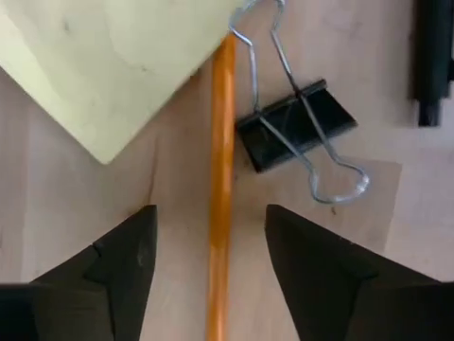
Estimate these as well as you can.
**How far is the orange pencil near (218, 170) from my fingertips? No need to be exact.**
2 cm.

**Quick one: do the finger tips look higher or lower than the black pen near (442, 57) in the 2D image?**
Lower.

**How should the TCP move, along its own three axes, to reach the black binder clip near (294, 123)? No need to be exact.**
Right: 2 cm, up: 3 cm, forward: 1 cm.

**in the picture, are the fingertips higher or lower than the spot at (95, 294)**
Higher.

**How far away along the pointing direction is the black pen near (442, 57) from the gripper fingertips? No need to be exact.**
1 cm.

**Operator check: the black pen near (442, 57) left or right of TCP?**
Right.

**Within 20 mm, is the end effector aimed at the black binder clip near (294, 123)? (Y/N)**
N.

